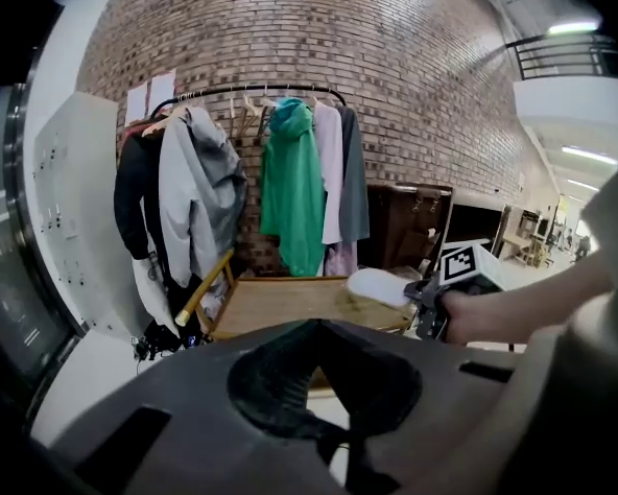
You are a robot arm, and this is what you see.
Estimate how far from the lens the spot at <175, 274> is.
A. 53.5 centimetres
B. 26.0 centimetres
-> A
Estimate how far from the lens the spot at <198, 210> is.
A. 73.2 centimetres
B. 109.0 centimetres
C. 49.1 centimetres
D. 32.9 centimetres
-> C
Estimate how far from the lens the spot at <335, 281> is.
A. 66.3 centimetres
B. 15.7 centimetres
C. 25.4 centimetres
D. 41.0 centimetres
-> A
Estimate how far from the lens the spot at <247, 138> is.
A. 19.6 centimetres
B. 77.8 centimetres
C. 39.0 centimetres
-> B
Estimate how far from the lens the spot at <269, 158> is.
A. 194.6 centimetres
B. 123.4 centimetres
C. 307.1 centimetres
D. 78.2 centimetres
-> D
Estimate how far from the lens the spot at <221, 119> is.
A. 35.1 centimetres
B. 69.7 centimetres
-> B
